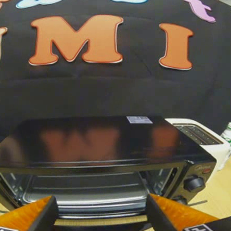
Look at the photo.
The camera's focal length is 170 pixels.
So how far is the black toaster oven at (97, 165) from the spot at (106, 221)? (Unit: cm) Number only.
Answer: 17.0
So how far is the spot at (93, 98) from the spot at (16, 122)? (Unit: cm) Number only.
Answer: 41.6
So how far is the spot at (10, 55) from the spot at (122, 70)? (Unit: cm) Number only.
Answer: 51.0
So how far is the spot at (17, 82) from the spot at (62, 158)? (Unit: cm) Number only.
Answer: 62.0
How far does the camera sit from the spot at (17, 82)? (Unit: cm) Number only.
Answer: 67.7
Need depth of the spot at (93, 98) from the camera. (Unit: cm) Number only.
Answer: 76.0
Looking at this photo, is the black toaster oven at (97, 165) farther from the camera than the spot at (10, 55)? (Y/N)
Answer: N
